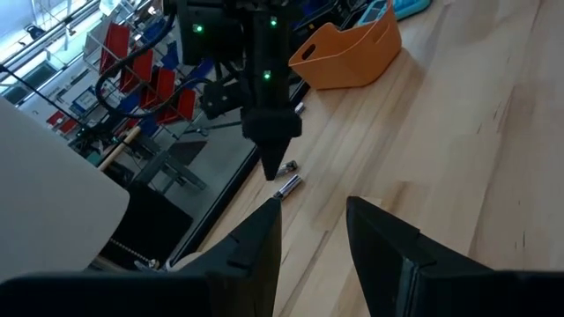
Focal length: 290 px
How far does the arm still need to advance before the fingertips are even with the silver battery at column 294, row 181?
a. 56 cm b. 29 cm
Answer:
b
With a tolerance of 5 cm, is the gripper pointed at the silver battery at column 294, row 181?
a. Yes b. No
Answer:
b
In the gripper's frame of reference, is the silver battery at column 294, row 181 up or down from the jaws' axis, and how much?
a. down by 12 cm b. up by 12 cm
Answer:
a
